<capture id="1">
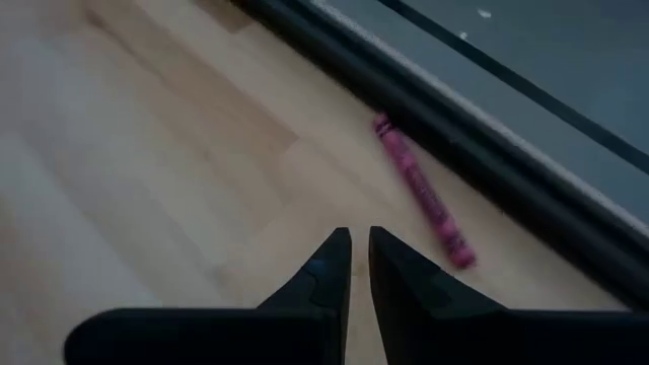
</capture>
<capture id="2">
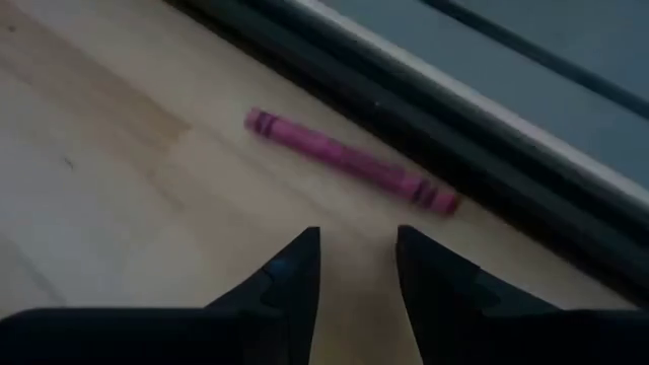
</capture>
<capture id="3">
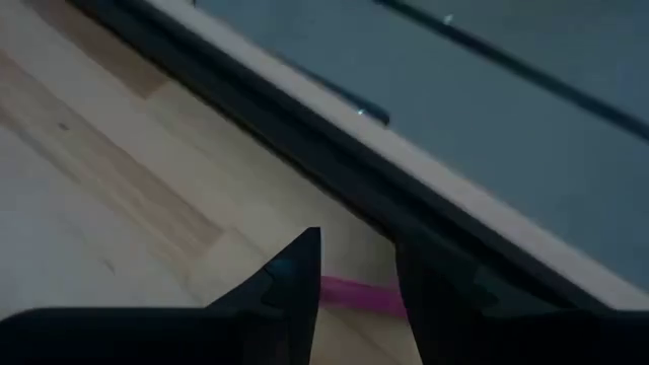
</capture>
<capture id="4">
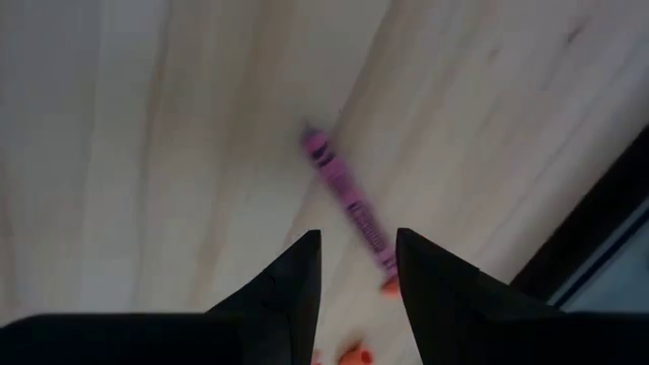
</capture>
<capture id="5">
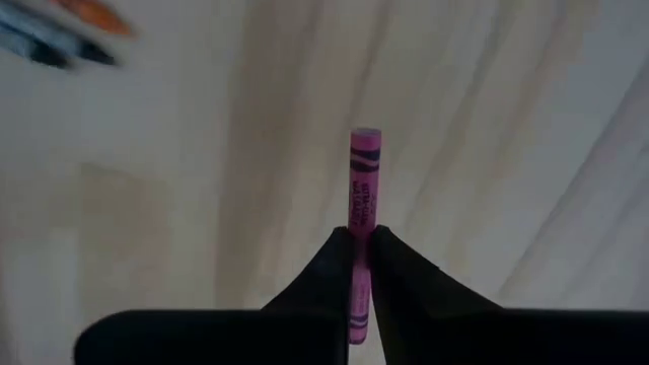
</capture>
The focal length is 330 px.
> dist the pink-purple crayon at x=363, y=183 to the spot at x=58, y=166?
Roughly 149 millimeters
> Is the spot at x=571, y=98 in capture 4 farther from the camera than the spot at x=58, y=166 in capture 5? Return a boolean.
False
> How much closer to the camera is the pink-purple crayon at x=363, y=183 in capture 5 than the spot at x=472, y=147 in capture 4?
41 millimeters
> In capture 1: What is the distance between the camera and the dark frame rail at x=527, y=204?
Roughly 146 millimeters
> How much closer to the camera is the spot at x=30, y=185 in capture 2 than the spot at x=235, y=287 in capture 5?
47 millimeters
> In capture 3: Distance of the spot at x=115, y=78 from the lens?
Roughly 171 millimeters
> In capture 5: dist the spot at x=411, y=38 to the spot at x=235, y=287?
Roughly 142 millimeters
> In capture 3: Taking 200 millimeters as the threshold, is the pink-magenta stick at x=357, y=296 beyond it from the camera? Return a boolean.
False
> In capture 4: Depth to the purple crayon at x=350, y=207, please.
Roughly 135 millimeters
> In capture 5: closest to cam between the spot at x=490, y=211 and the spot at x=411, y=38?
The spot at x=411, y=38
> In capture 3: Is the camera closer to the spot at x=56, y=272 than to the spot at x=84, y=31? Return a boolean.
True
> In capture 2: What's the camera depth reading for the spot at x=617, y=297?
Roughly 112 millimeters
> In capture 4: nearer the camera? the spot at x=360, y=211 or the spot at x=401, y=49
The spot at x=401, y=49
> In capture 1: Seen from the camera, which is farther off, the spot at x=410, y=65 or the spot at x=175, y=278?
The spot at x=410, y=65
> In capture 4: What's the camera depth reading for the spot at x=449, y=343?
Roughly 68 millimeters
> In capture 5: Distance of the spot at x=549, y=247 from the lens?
Roughly 149 millimeters
